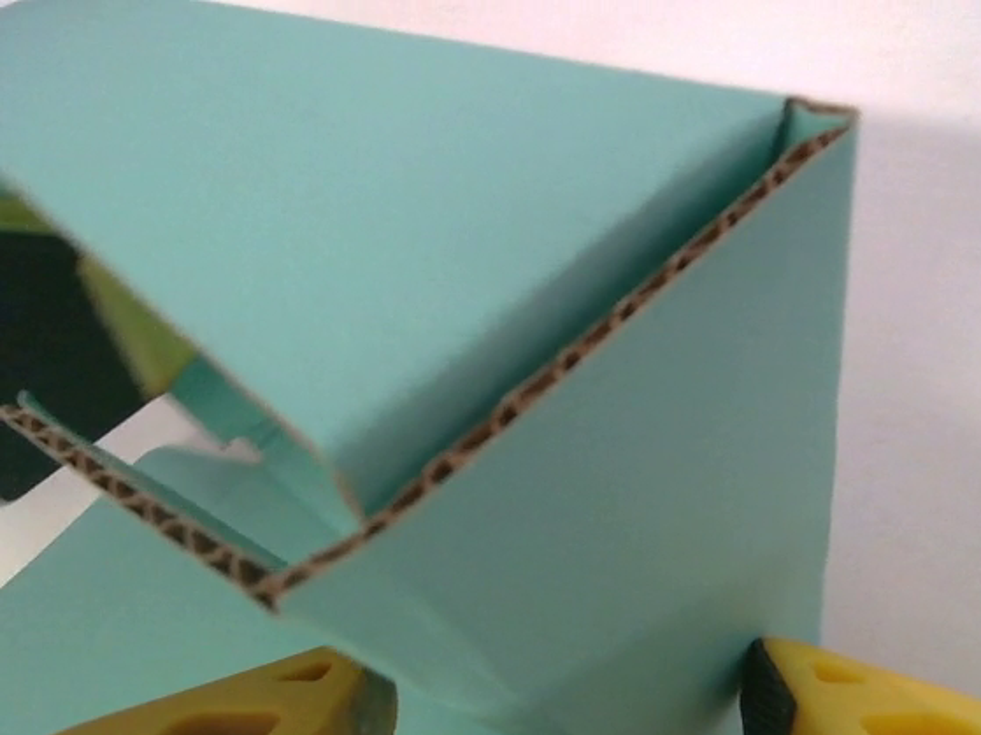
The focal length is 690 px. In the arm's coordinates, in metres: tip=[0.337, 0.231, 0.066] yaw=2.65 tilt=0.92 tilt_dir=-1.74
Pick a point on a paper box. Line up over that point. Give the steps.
Paper box: at (615, 527)
Going straight down, the gripper lands at: (668, 689)
Error right in the picture ≈ 0.019 m (as if seen from straight overhead; perspective puts the point's pixel left of the landing spot)
Error up in the picture ≈ 0.011 m
Picture right, in the arm's axes = (cos(yaw), sin(yaw)) = (cos(2.65), sin(2.65)) = (-0.882, 0.472)
Picture up, in the arm's axes = (-sin(yaw), cos(yaw)) = (-0.472, -0.882)
Move = error right × picture right + error up × picture up = 0.019 × (-0.882, 0.472) + 0.011 × (-0.472, -0.882) = (-0.022, -0.001) m
Target = tip + move = (0.337, 0.231) + (-0.022, -0.001) = (0.315, 0.230) m
Length of the move = √((-0.022)² + (-0.001)²) = 0.022 m
Lined up before moving (within 0.02 m)? 0.022 ≥ 0.02, so no
